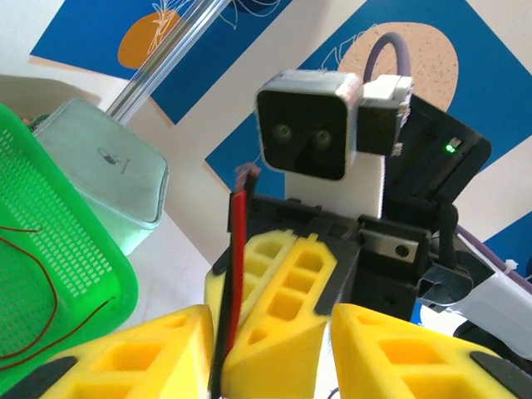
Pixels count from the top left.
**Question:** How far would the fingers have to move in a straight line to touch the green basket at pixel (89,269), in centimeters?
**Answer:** 41.4 cm.

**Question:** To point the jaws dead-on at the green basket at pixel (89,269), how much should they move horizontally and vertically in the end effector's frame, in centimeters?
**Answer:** Left: 23.8 cm and down: 19.8 cm.

